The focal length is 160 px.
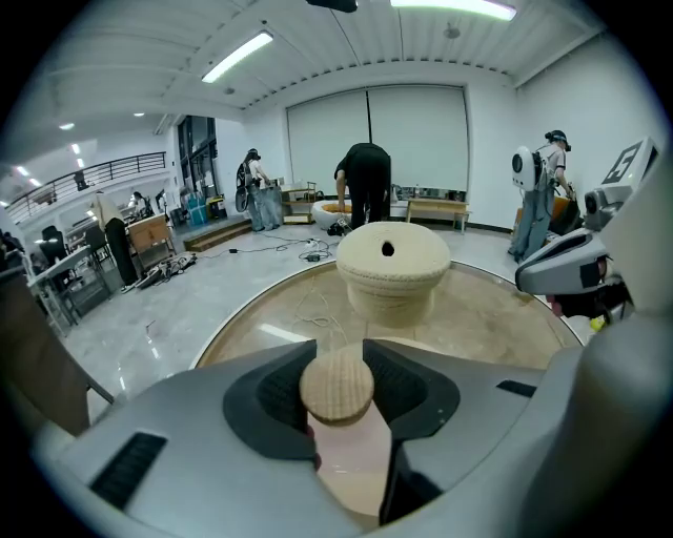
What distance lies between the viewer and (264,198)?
2857 millimetres

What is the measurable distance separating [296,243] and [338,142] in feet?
7.829

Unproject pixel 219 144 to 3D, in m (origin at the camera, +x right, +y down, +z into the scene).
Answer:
(-3.463, -3.490, 3.298)

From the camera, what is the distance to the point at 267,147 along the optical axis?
9.933 feet

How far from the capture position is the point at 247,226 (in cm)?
314.9

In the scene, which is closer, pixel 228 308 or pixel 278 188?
pixel 228 308

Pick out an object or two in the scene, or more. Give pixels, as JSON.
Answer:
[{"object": "container", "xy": [337, 386]}]

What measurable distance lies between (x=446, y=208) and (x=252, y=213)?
339.9 cm

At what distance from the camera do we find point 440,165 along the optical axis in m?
2.366

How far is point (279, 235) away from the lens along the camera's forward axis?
8.310 feet

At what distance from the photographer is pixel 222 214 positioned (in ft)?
13.248

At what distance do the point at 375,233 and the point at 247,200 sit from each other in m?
3.225

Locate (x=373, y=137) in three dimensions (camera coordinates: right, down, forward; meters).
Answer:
(0.671, -2.452, 2.542)

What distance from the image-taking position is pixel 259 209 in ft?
9.299

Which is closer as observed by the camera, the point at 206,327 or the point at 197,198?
the point at 206,327

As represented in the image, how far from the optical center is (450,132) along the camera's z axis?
2016 mm

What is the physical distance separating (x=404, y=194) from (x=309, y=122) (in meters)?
2.547
